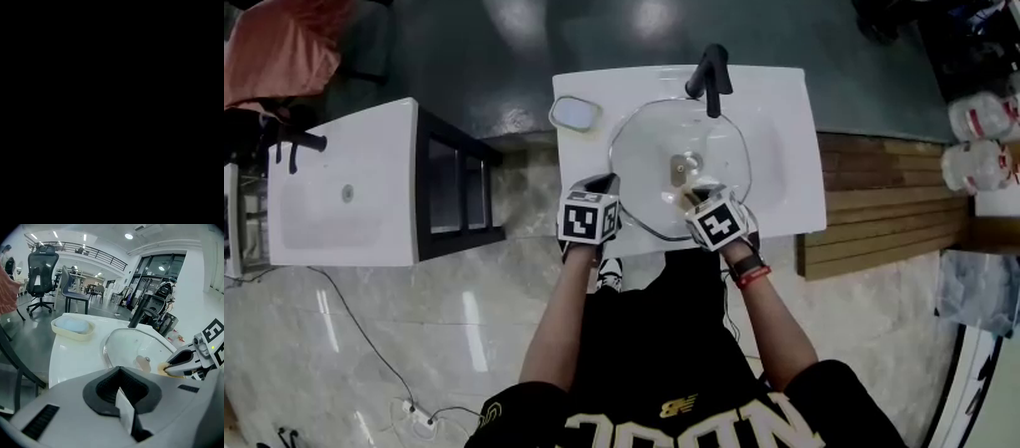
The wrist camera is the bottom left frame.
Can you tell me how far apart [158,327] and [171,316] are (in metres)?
0.500

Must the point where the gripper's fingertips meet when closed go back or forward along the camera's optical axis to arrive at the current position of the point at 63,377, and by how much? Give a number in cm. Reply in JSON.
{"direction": "back", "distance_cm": 2.9}

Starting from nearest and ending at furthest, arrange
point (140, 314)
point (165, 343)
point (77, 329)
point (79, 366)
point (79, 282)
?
point (79, 366) < point (77, 329) < point (140, 314) < point (165, 343) < point (79, 282)

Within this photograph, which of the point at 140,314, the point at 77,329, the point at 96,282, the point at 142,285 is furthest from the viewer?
the point at 96,282

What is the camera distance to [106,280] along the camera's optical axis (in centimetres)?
379.1

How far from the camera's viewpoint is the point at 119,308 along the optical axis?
10.840ft

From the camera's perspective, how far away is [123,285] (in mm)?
3862

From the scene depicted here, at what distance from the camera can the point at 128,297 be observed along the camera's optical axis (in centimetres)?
378.0

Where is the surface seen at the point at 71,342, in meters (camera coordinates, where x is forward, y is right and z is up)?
(0.136, -0.089, -0.015)

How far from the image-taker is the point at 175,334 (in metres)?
1.376

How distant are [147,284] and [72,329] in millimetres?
4503

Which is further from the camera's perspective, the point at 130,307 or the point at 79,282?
the point at 130,307

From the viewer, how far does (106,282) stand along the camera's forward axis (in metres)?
3.852

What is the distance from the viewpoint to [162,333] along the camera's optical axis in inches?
64.19

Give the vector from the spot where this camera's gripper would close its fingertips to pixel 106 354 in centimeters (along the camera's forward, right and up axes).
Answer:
(3.8, -3.2, 1.0)

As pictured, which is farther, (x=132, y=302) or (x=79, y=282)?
(x=132, y=302)

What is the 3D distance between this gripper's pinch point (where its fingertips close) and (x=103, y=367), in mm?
36

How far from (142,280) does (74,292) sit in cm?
424.4

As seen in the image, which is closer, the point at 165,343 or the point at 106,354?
the point at 106,354

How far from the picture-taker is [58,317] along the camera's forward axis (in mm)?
147

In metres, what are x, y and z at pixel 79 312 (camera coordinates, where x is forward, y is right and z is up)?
(1.378, -0.730, 0.523)

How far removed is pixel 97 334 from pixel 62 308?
65.19 inches

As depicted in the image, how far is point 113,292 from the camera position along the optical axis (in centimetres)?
398.3

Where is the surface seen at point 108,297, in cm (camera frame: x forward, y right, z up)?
(401.0, -25.1, 253.8)

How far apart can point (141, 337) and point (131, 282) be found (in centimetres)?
526.6

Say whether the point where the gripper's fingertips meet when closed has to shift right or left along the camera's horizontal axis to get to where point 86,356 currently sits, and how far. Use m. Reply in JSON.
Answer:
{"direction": "left", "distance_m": 0.068}

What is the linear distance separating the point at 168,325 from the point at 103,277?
484.6cm
